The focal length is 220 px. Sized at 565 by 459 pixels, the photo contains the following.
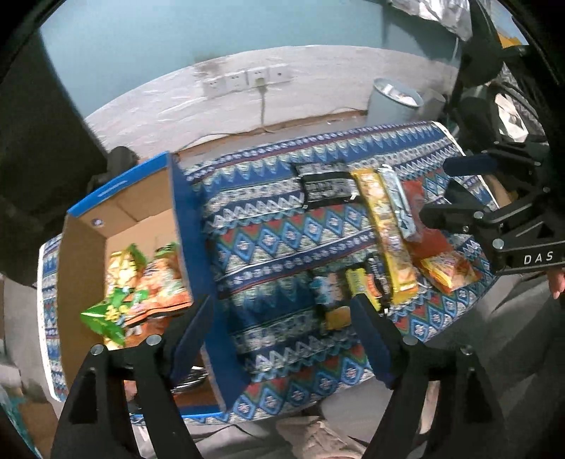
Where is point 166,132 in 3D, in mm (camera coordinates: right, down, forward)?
(-487, -447, 746)

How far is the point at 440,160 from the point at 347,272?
1.262 feet

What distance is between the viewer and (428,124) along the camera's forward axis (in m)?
0.41

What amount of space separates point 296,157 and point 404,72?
997 millimetres

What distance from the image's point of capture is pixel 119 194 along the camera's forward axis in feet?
0.86

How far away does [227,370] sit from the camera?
0.18 metres

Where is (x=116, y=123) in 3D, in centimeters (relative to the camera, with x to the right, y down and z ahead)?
(-65.9, -46.0, 58.3)

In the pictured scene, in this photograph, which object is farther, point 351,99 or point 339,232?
point 351,99

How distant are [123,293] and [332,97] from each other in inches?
41.58

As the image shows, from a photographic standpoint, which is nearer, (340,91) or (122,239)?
(122,239)

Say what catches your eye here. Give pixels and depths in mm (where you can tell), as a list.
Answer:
- patterned tablecloth (283, 247): 301 mm
- cardboard box (191, 247)
- long yellow packet (387, 235): 286 mm
- black packet (327, 185): 320 mm
- orange-red bag (447, 270): 235 mm

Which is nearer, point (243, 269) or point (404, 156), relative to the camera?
point (243, 269)

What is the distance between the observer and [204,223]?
0.32 meters

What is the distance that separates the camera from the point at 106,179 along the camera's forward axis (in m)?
0.60

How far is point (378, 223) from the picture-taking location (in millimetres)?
295

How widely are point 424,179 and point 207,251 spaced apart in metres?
0.44

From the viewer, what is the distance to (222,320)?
0.24 meters

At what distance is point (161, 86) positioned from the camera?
557mm
